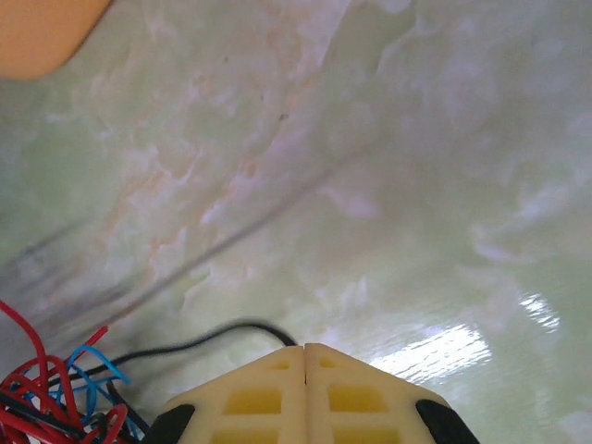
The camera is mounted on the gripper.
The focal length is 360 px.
The range from the camera to pixel 395,171 is 6.6in.
The actual distance between pixel 349,358 and pixel 468,96 is close to 5.2in.
Measured in 3D, the distance from pixel 395,171 to pixel 397,276 is 1.9in.
Of pixel 277,107 and pixel 349,358, the more distant from the viewpoint is pixel 277,107.
